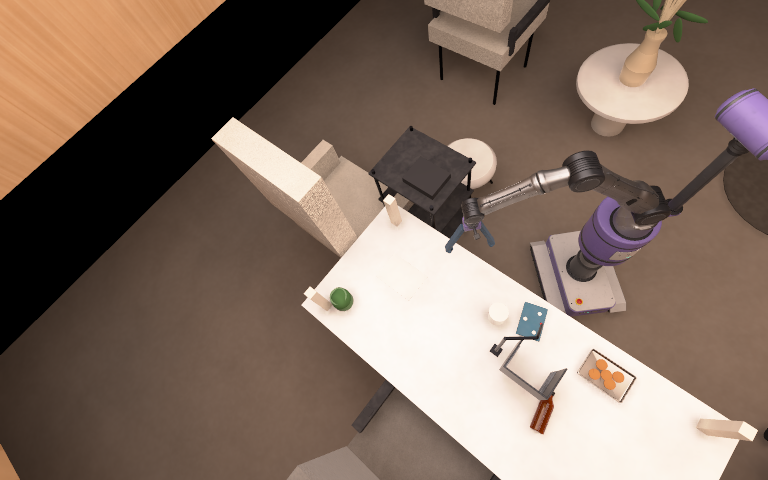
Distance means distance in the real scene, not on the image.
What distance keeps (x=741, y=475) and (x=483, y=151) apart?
8.341 feet

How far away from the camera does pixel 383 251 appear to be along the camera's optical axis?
2.33 m

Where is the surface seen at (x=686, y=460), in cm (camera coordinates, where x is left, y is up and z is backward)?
(-133.5, -97.3, -169.9)

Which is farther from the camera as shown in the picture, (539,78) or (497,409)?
(539,78)

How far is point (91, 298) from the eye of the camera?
3520mm

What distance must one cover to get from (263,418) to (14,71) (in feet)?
8.14

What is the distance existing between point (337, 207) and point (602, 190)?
121.8cm

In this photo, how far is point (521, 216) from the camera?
311.8cm

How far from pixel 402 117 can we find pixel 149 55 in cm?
218.3

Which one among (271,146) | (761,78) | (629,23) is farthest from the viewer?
(629,23)

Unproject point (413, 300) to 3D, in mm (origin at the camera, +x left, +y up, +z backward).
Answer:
(-167, -343, -2183)

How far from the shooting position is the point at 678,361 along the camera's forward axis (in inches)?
100.15

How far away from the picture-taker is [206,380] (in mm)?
3040

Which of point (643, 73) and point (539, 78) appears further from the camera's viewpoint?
point (539, 78)

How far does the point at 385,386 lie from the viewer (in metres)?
2.06

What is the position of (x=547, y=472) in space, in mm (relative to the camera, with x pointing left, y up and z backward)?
(-751, -1068, -1768)

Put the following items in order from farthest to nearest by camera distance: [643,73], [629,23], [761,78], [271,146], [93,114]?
1. [629,23]
2. [761,78]
3. [643,73]
4. [93,114]
5. [271,146]

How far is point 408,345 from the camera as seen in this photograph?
209.3 centimetres

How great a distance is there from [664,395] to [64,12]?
3263mm

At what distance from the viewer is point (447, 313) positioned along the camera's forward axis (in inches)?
83.58

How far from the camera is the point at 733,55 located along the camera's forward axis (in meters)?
3.36

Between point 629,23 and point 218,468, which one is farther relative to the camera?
point 629,23

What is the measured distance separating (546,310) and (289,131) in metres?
2.98
